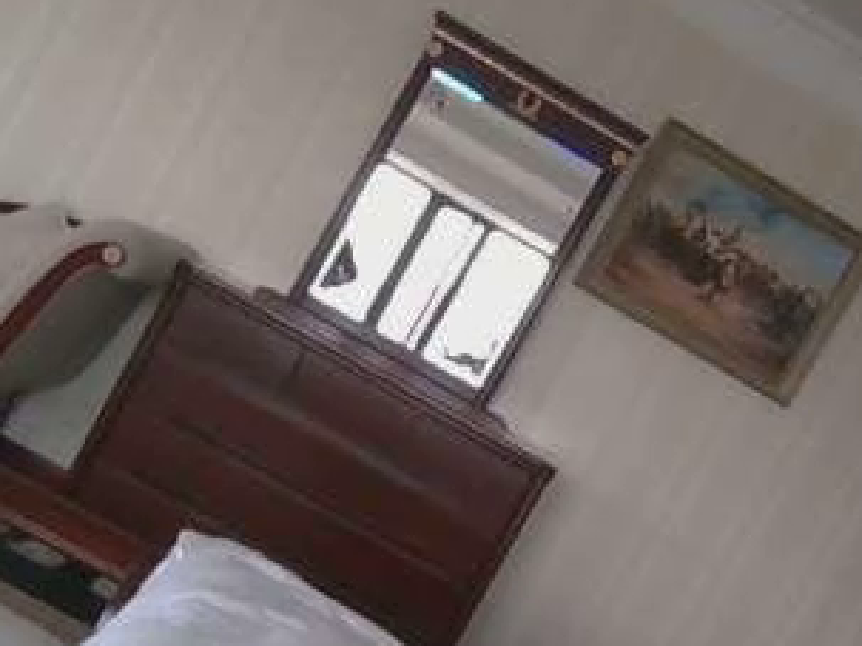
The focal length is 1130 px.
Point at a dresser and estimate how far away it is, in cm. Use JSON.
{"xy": [251, 422], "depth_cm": 303.1}
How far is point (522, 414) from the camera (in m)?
3.577
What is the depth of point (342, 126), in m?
3.442
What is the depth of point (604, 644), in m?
3.667
